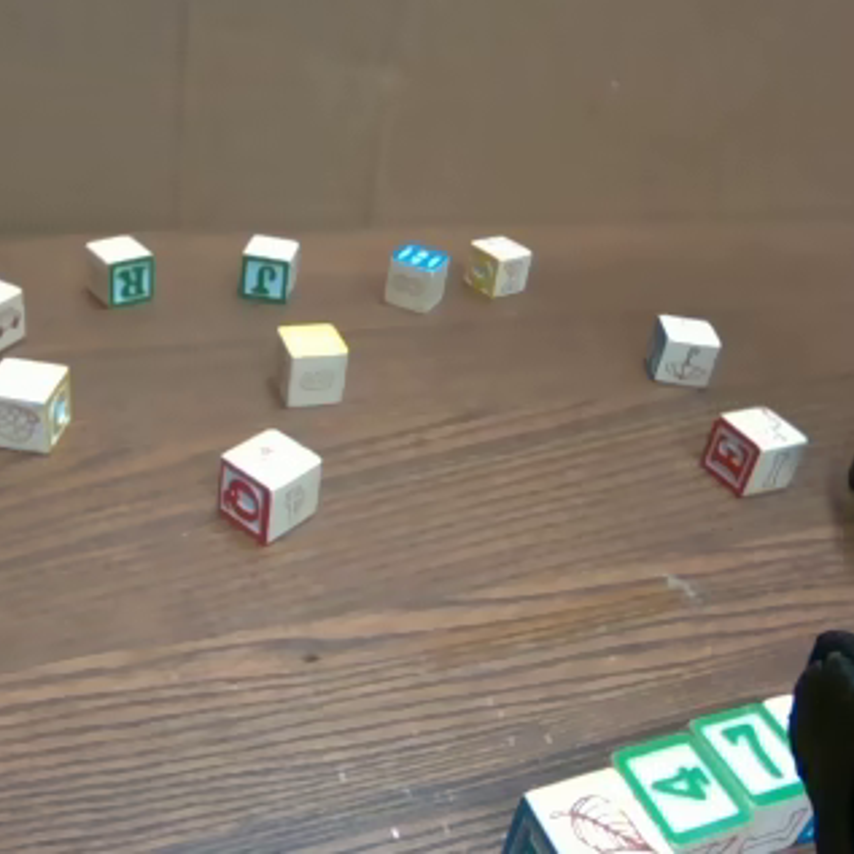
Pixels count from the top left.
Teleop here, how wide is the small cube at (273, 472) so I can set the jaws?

43 millimeters

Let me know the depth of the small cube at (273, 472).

350 millimeters

